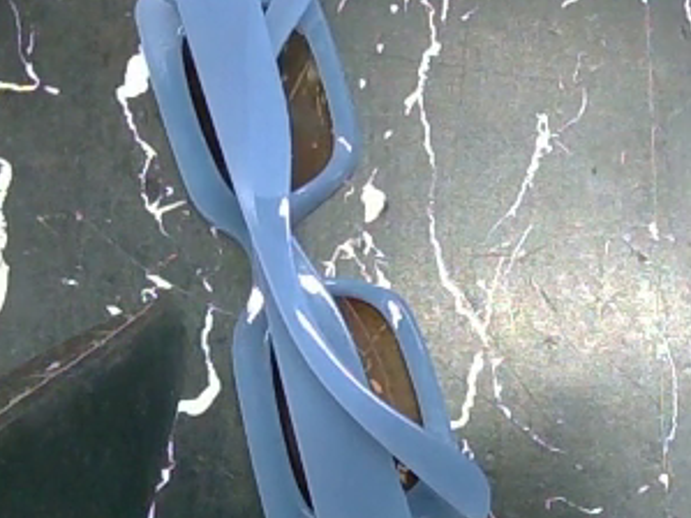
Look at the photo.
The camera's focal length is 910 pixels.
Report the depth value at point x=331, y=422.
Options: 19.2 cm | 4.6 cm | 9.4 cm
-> 19.2 cm
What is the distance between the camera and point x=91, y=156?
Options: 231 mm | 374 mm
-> 231 mm
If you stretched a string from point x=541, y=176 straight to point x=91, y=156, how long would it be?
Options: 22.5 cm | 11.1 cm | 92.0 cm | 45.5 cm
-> 11.1 cm
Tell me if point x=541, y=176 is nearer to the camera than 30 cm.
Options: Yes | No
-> Yes
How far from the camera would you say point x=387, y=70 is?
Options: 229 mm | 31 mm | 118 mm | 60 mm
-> 229 mm
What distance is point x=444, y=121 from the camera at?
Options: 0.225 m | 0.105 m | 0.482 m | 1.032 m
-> 0.225 m
